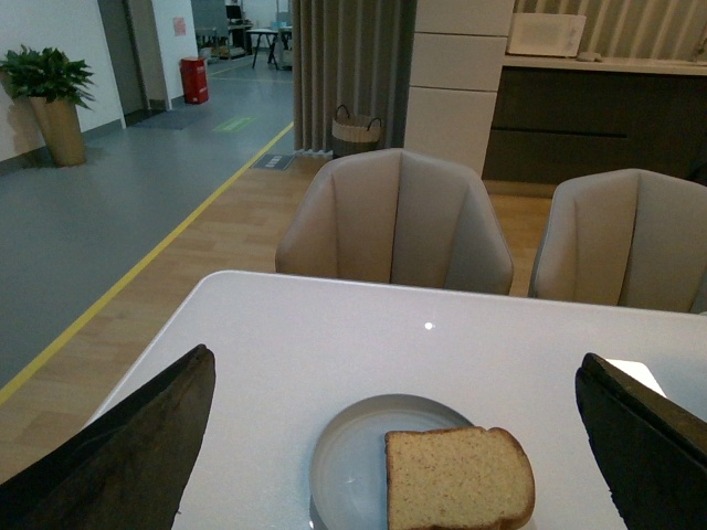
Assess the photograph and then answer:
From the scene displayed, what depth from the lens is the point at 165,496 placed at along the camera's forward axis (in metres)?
0.08

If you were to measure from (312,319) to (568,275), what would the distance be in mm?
511

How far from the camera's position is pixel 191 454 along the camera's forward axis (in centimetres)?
8.9

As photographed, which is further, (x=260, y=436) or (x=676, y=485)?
(x=260, y=436)

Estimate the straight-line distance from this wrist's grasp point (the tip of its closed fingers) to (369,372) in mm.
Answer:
520

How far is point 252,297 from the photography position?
78.6 cm

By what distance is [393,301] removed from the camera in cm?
79.1

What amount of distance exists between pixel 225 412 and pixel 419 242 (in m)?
0.51

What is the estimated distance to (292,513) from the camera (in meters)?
0.43

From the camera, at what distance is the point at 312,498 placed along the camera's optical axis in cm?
43.8

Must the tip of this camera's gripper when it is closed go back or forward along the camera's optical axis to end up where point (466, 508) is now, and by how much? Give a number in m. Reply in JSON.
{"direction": "forward", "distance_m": 0.291}

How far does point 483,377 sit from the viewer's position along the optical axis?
601mm

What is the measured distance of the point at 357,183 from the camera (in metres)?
0.89

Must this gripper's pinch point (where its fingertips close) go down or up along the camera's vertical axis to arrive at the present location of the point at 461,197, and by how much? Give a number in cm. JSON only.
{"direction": "up", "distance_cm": 16.6}

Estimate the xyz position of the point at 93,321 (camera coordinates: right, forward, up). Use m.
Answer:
(-1.044, 1.762, -0.204)

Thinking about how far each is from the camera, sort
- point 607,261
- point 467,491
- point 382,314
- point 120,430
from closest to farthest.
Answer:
point 120,430 < point 467,491 < point 382,314 < point 607,261

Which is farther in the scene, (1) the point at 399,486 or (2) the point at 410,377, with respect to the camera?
(2) the point at 410,377

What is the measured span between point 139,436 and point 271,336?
2.049ft

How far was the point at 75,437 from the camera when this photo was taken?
0.07 metres

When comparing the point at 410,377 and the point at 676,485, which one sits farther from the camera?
the point at 410,377

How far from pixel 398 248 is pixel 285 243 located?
0.23 m

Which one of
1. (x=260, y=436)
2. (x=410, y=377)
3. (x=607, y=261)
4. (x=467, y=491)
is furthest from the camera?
(x=607, y=261)

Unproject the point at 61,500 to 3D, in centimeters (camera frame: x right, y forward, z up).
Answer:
(-3.9, 5.8, -3.1)

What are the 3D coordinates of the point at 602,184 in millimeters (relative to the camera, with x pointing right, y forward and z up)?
(487, 852, 168)

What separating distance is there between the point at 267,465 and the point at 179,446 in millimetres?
431

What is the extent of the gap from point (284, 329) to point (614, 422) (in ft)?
2.09

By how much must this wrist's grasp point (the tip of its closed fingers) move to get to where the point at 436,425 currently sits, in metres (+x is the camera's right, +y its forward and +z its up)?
(0.089, 0.408, -0.158)
